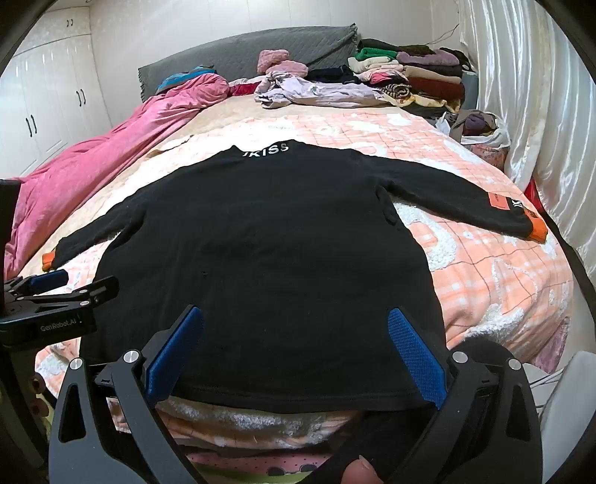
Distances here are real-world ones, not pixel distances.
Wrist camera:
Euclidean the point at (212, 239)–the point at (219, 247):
0.018 m
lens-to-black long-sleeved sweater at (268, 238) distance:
0.243 m
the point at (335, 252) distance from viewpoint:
0.222 m
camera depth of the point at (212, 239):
0.250 m
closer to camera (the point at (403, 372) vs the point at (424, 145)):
The point at (403, 372)
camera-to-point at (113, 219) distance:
0.313 m
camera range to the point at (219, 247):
0.240 m
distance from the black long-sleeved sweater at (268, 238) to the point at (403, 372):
0.183 m
